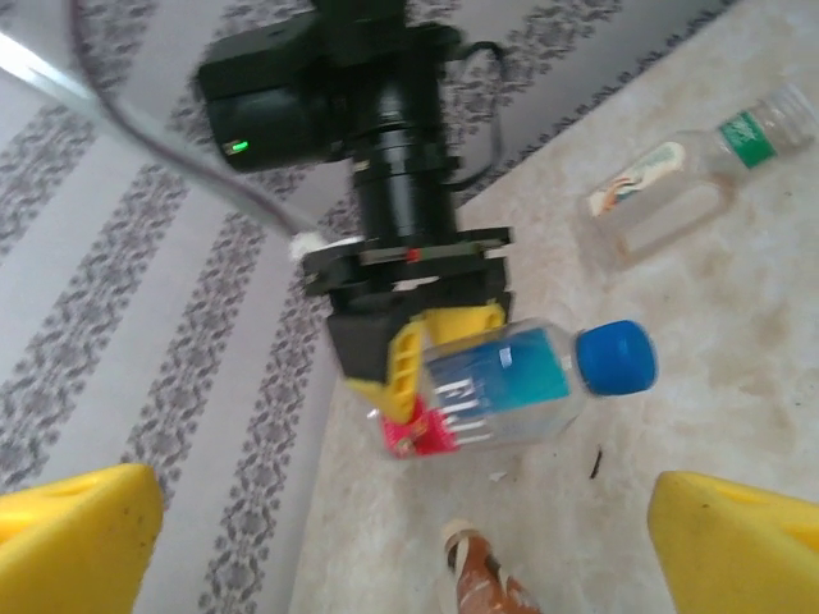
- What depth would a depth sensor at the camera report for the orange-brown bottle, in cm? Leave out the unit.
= 34.8
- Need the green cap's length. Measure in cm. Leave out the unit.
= 3.7
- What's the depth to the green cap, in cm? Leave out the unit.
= 34.2
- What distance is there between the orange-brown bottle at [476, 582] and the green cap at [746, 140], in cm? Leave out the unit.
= 35.8
